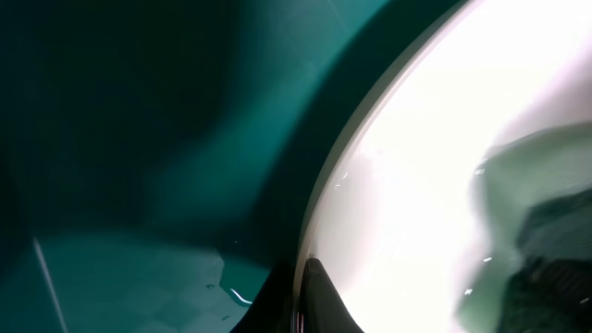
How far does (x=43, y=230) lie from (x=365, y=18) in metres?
0.096

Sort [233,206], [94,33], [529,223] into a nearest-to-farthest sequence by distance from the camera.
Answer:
[94,33], [233,206], [529,223]

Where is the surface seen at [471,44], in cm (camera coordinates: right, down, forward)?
(4.9, -3.5, 8.4)

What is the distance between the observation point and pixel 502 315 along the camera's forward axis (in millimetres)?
133

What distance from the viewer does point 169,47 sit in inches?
2.55

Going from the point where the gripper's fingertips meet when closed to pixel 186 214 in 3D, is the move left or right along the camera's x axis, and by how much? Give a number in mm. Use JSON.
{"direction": "left", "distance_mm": 30}

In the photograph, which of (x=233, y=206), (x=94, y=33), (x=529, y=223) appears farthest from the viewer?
(x=529, y=223)

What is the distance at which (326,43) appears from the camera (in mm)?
73

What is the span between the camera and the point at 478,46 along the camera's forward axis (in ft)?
0.278

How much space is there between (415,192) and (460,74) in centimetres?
3.9

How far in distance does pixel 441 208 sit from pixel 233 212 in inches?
2.88

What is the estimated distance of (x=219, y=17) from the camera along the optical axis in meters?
0.064

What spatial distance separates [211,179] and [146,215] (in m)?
0.020

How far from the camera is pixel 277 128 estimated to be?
7.8 cm

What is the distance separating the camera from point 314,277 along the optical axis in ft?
0.255

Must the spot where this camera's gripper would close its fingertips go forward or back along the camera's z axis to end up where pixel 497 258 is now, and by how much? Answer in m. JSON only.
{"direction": "forward", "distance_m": 0.028}

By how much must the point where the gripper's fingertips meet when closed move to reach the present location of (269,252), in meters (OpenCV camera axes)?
(-0.008, -0.007, 0.000)

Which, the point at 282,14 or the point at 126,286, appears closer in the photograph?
the point at 282,14

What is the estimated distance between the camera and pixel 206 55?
67 mm

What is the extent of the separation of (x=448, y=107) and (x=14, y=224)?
0.392ft

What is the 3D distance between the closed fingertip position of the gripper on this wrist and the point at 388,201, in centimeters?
3.9

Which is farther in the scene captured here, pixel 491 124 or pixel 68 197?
pixel 491 124

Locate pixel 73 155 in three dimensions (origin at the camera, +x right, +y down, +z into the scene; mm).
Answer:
(-52, -3, 69)

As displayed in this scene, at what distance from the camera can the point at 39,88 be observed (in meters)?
0.062

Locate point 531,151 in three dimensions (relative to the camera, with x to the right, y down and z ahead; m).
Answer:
(0.083, -0.006, 0.106)

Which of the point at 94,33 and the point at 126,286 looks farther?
the point at 126,286

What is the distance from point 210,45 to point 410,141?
63mm
